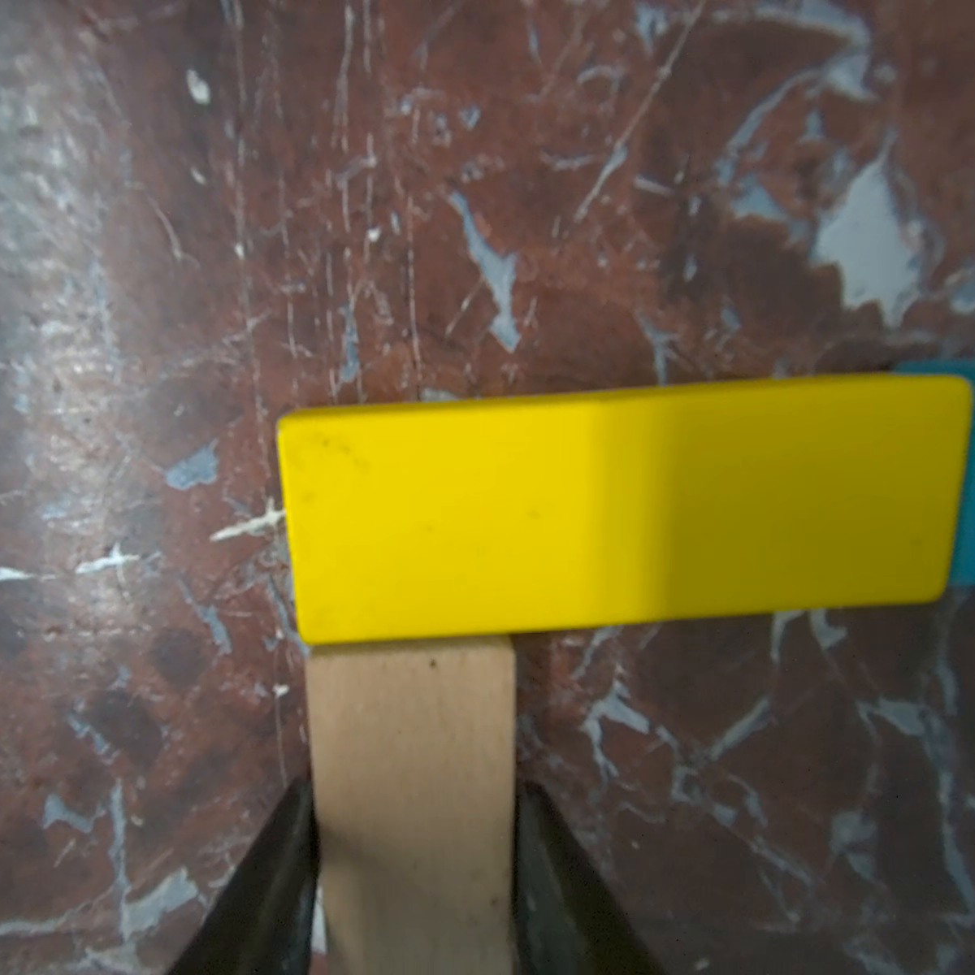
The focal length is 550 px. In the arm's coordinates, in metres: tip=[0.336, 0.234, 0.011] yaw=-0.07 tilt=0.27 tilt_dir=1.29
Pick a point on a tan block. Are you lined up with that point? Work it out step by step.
Tan block: pixel (413, 717)
Going straight down, the gripper lands at: (415, 802)
Error right in the image ~ -0.002 m
Error up in the image ~ 0.022 m
Image right, in the arm's axes = (cos(yaw), sin(yaw)) = (cos(-0.07), sin(-0.07)) = (0.998, -0.070)
Image up, in the arm's axes = (-sin(yaw), cos(yaw)) = (0.070, 0.998)
Move = error right * image right + error up * image up = -0.002 * (0.998, -0.070) + 0.022 * (0.070, 0.998) = (0.000, 0.022) m
New position = tip + move = (0.336, 0.234) + (0.000, 0.022) = (0.336, 0.256) m
Length of the move = sqrt(0.000**2 + 0.022**2) = 0.022 m
Lined up (within 0.02 m)? 0.022 >= 0.02, so no
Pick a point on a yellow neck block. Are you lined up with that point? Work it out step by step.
Yellow neck block: pixel (620, 508)
Going straight down, the gripper lands at: (415, 802)
Error right in the image ~ 0.026 m
Error up in the image ~ 0.052 m
Image right, in the arm's axes = (cos(yaw), sin(yaw)) = (cos(-0.07), sin(-0.07)) = (0.998, -0.070)
Image up, in the arm's axes = (-sin(yaw), cos(yaw)) = (0.070, 0.998)
Move = error right * image right + error up * image up = 0.026 * (0.998, -0.070) + 0.052 * (0.070, 0.998) = (0.030, 0.050) m
New position = tip + move = (0.336, 0.234) + (0.030, 0.050) = (0.366, 0.284) m
Length of the move = sqrt(0.030**2 + 0.050**2) = 0.058 m
Lined up (within 0.02 m)? 0.058 >= 0.02, so no
